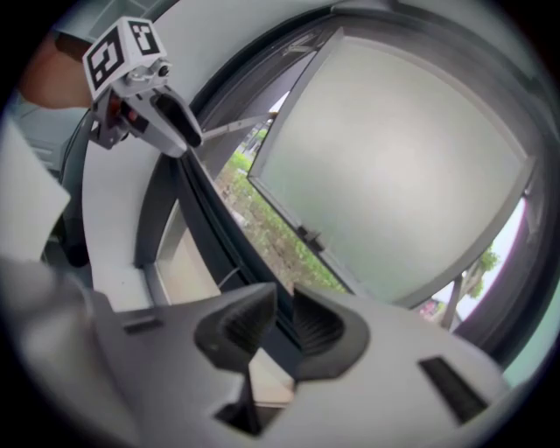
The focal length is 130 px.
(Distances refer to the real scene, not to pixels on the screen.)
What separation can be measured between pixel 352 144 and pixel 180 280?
105.1cm

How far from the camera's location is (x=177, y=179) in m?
0.31

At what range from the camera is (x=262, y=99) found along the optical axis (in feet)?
1.23

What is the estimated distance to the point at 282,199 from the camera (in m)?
0.54

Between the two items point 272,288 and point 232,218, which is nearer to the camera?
point 272,288

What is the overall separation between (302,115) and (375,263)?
58.2 cm

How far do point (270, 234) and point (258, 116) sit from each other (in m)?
1.40

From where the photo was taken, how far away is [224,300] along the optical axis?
6.6cm

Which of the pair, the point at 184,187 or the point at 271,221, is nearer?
the point at 184,187

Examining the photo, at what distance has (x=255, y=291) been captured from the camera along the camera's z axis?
8.4cm

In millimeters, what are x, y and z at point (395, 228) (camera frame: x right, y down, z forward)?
(323, 22, 314)

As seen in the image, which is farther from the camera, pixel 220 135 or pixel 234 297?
pixel 220 135

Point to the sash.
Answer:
(402,166)

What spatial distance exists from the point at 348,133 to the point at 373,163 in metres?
0.12

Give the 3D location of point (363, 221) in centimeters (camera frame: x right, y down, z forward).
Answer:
(24.5, 0.2, 36.7)

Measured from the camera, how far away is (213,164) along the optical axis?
489 mm

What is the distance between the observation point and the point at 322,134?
0.39 m

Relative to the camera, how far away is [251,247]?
0.597 ft
